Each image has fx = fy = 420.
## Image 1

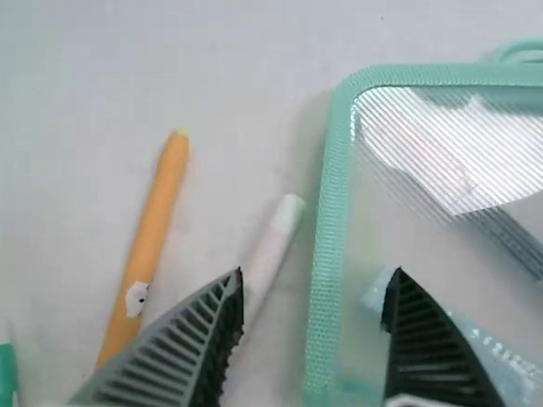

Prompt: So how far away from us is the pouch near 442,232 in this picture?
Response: 6.5 in

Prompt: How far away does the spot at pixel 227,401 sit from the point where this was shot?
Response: 6.2 in

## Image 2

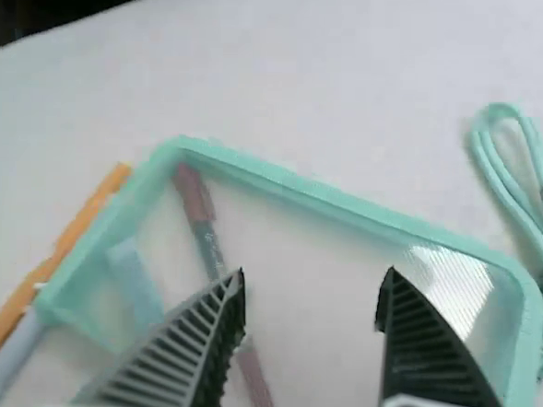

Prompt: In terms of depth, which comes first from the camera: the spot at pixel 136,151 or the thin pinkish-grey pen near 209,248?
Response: The thin pinkish-grey pen near 209,248

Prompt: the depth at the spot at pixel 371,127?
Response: 10.6 in

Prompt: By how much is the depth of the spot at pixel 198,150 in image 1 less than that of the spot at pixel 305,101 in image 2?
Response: 3.8 in

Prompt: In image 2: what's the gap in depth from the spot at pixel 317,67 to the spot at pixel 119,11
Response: 2.8 in

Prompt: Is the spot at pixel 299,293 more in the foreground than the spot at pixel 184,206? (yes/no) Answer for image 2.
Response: Yes

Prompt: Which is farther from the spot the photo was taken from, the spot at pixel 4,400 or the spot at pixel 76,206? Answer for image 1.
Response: The spot at pixel 76,206

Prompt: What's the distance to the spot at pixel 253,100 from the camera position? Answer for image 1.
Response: 7.7 in

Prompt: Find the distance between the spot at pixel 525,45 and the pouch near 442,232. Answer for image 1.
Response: 3.6 in

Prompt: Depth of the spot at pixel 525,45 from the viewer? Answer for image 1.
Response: 7.2 in

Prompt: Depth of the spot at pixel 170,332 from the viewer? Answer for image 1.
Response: 3.9 in

